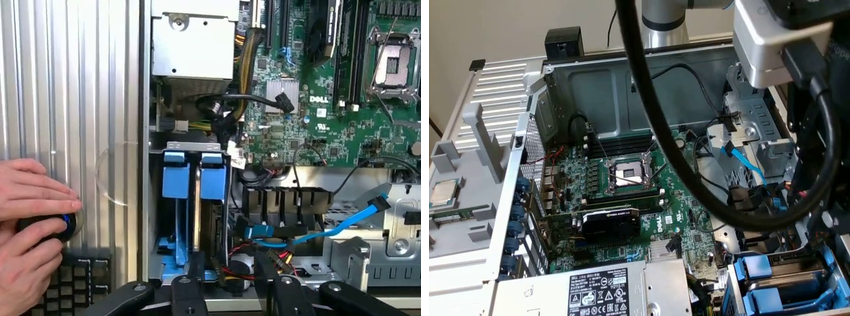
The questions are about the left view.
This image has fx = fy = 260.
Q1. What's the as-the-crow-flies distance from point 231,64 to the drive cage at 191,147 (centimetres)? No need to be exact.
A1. 7 centimetres

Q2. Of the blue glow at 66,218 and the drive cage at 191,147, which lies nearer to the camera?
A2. Pretty sure it's the drive cage.

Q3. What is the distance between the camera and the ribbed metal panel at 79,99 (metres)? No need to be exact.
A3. Estimated at 0.36 metres.

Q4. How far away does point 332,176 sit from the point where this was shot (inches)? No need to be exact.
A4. I'd say 15 inches.

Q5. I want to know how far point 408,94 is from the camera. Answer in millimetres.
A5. Estimated at 361 millimetres.

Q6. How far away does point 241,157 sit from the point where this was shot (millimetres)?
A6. Looks like 294 millimetres.

